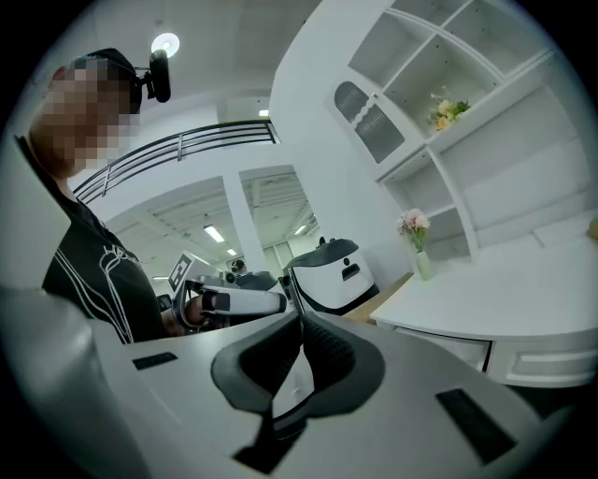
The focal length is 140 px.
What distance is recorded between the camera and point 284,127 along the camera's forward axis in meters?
1.96

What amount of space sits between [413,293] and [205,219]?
11.631ft

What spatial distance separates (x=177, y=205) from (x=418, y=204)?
3.20 metres

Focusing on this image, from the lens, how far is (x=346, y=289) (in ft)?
3.00

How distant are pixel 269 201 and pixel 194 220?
5.604 feet

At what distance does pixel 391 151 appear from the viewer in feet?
1.75

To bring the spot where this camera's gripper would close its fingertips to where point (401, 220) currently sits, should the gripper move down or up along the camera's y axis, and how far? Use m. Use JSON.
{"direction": "up", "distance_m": 0.141}

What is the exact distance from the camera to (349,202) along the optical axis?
126.4cm

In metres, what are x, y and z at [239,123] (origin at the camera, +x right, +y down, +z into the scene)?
(-1.211, -2.346, 2.221)

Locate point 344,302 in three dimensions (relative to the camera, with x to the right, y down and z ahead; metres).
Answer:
(0.300, 0.425, 0.887)

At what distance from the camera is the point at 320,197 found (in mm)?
1684

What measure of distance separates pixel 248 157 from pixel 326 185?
124.4 cm

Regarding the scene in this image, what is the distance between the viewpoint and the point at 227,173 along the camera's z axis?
5.508 feet

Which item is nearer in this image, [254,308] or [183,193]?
[254,308]

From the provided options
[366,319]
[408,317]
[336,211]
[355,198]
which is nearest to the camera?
[408,317]

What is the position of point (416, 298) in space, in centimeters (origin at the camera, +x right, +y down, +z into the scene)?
(43.2, 21.9, 41.4)

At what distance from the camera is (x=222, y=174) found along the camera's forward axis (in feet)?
5.44

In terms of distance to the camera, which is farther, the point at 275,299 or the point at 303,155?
the point at 303,155

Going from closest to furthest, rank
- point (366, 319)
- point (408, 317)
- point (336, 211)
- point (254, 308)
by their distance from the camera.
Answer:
point (254, 308), point (408, 317), point (366, 319), point (336, 211)

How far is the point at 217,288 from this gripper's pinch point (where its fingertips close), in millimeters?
98

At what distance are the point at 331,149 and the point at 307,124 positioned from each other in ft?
1.89

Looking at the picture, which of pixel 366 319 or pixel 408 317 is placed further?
pixel 366 319

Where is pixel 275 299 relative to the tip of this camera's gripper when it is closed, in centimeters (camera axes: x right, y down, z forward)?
(-2.1, 1.3, 4.1)

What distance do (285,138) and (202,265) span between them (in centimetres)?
254.0

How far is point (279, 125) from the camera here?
2092mm

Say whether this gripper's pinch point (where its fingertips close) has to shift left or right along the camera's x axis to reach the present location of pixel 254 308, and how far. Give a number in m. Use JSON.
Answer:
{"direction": "left", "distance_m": 0.042}

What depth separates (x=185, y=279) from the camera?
0.15 m
